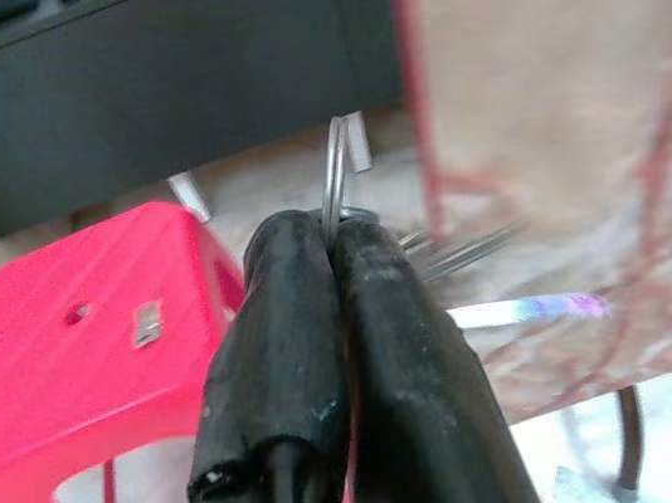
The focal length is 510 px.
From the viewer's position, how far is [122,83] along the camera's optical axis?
0.855m

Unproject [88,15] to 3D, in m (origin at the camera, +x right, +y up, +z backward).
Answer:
(-0.403, 0.384, -0.800)

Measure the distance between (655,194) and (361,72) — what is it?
27.17 inches

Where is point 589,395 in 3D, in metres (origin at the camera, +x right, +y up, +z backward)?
(0.224, -0.128, -0.458)

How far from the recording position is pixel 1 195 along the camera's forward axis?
926mm

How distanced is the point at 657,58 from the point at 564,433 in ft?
2.318

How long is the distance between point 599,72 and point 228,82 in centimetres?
74.0

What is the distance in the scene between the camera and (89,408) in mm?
401

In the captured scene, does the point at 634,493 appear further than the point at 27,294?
Yes

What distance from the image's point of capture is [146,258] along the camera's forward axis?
51.4 centimetres

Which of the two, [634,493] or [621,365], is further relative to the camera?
[634,493]

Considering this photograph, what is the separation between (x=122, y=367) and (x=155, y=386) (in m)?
0.043

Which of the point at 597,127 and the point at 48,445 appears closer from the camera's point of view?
the point at 597,127

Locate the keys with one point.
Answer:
[337, 179]

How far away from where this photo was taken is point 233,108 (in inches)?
36.15

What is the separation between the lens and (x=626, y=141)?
286 mm

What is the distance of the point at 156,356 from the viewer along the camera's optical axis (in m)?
0.420

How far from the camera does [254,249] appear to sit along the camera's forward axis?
8.1cm
